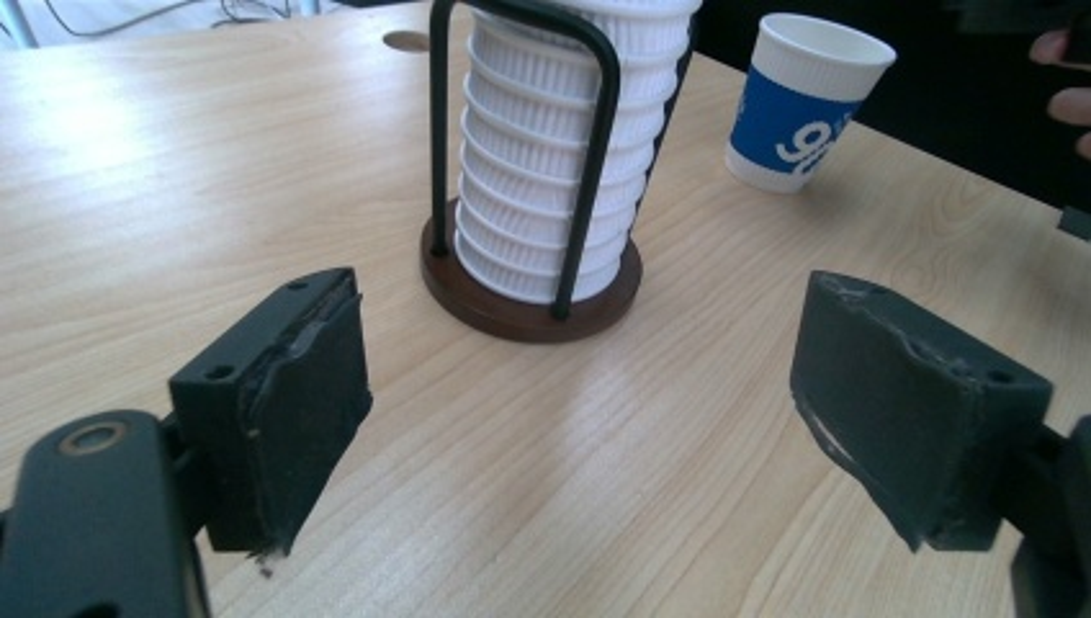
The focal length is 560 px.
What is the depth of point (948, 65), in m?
0.494
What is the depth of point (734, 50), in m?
0.613
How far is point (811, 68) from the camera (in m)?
0.312
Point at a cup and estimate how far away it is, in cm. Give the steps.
Location: (819, 63)
Endpoints: (744, 91), (851, 120)
Apparent size = √((851 − 744)² + (120 − 91)²) = 111 px
Physical size ≈ 6.6 cm
Depth = focal length × physical size / apparent size = 560 × 6.6 / 111 = 33.3 cm
